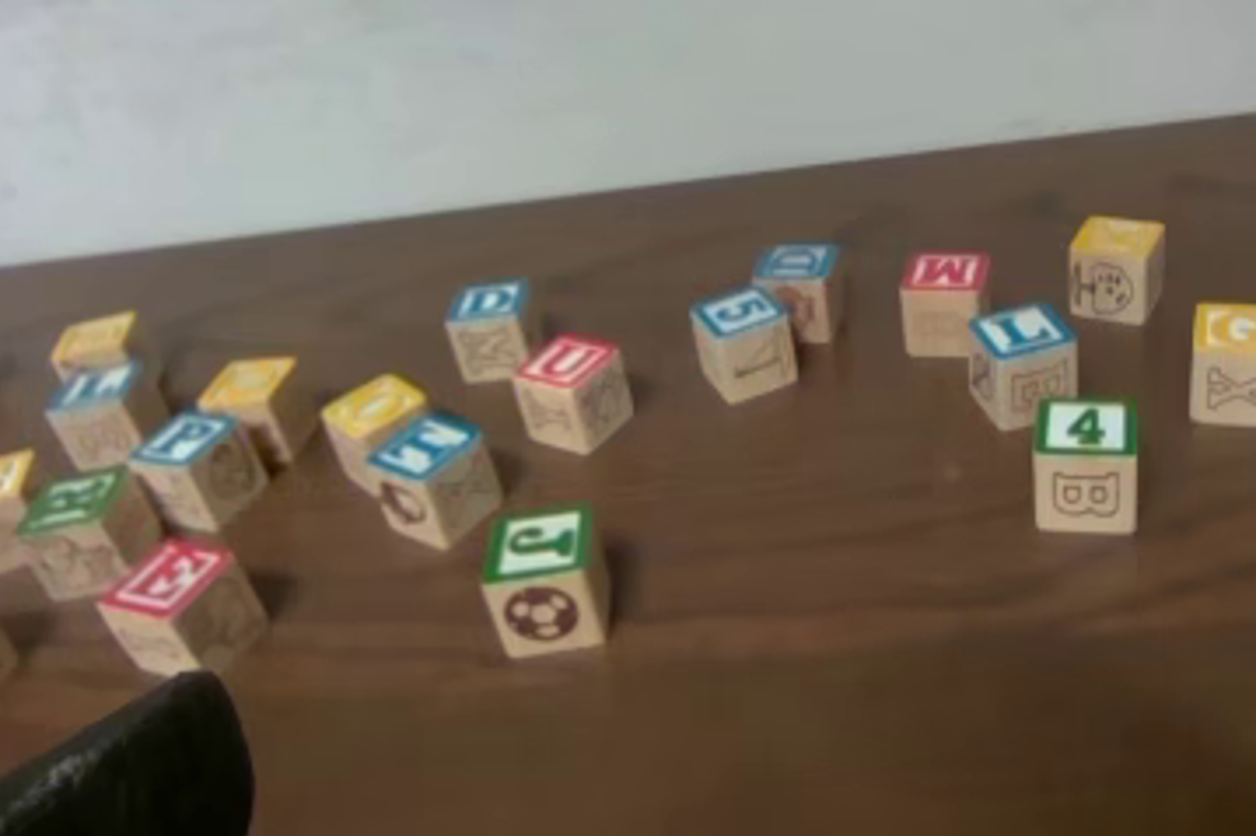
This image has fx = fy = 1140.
To find the red-lettered block seen at (183, 610) in a copy of this photo flipped top-to-bottom, should you look on the right or left? -> Left.
A box must be placed so both the cube seen at (1086, 428) and the red-lettered block seen at (183, 610) are to its left in the image. Which one should it sit just beside, the red-lettered block seen at (183, 610) or the cube seen at (1086, 428)? -> The cube.
Where would you grab the cube seen at (1086, 428), its left or right side, to pull it out toward the nearest side edge of the image? -> Right.
